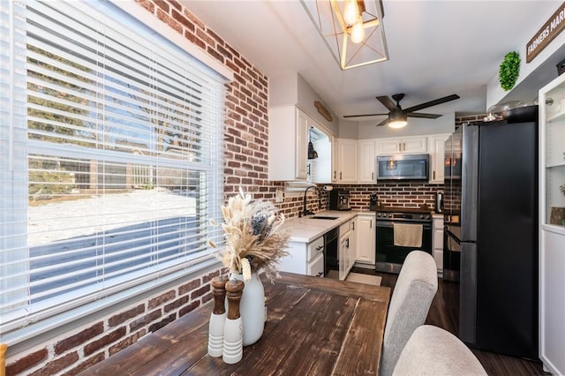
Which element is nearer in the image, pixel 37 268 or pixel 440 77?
pixel 37 268

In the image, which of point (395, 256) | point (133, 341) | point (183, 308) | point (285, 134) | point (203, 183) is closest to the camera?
point (133, 341)

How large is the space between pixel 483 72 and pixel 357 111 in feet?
5.22

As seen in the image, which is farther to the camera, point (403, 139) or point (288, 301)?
point (403, 139)

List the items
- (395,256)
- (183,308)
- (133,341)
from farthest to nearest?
(395,256) → (183,308) → (133,341)

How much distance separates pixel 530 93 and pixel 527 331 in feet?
6.80

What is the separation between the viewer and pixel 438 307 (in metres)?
2.89

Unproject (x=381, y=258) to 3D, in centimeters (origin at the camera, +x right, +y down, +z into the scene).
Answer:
(153, 108, 397)

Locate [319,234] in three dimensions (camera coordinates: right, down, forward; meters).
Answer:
(0.33, 0.42, 2.35)

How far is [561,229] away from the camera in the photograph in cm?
167

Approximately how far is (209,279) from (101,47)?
152 cm

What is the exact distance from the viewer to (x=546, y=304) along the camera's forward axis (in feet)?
5.98

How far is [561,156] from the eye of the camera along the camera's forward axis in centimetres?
180

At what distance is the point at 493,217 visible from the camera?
2027 millimetres

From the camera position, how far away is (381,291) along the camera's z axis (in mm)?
1323

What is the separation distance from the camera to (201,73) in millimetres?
1861

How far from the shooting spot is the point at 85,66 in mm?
1183

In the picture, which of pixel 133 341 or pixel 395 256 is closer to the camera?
pixel 133 341

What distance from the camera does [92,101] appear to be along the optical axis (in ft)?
3.96

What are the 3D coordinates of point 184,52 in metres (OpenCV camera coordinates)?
(-0.64, -0.88, 1.68)

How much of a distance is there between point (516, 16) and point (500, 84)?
96cm

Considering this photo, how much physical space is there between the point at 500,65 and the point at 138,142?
303 centimetres

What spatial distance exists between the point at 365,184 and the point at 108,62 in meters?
4.13
